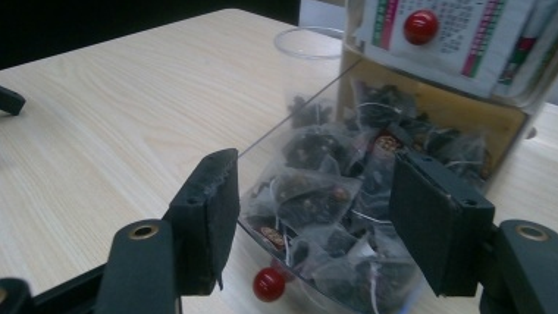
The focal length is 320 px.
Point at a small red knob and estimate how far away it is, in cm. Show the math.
Position in the image: (422, 25)
Edges: (404, 27), (438, 27)
Apparent size = 438 - 404 = 34 px
Actual size: about 1.7 cm
Distance from the camera = focal length * actual size / apparent size = 320 * 1.7 / 34 = 16.0 cm
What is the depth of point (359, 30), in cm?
21.0
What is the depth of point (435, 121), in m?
0.226
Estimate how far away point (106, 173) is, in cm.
27.8
